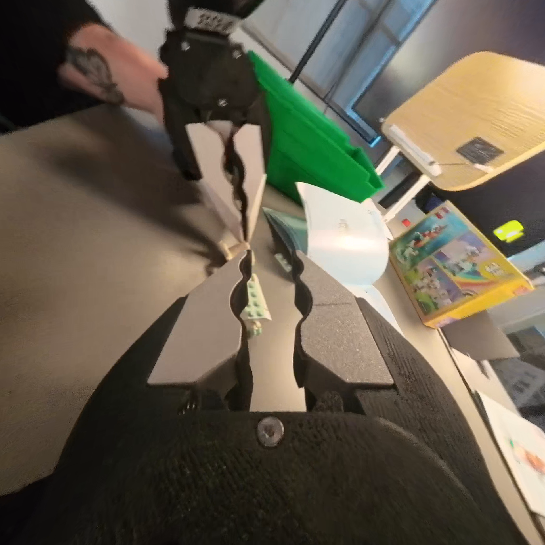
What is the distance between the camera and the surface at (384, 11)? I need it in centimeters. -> 196.1 cm
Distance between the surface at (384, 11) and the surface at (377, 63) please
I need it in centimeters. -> 33.0 cm
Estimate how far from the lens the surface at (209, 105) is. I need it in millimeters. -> 181 mm
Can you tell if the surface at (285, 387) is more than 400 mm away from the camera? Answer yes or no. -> No
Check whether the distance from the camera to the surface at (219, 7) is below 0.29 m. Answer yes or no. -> Yes
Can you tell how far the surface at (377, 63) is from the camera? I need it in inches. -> 86.0 in
